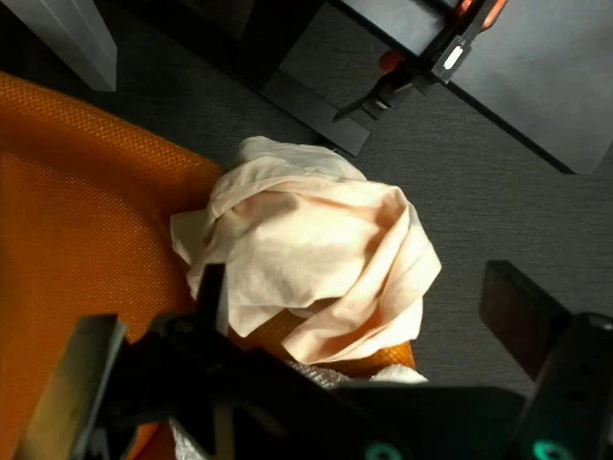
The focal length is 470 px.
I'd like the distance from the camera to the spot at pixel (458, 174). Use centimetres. 123.3 cm
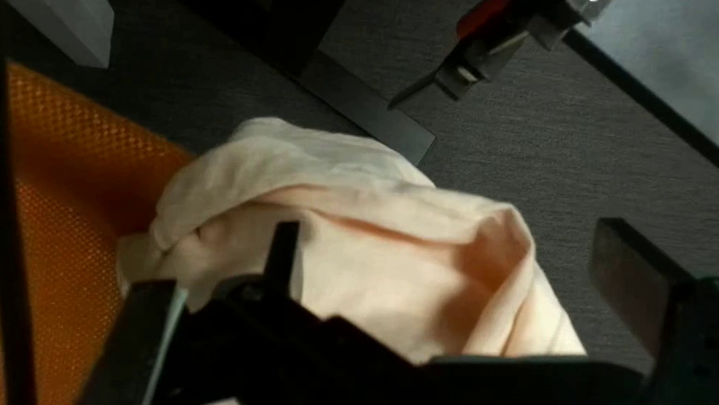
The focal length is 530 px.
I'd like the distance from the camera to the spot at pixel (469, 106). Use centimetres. 105.4 cm
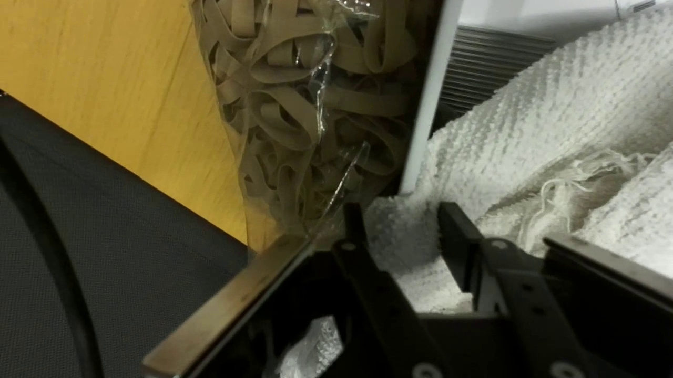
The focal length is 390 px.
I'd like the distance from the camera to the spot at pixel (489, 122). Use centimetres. 17.7 cm
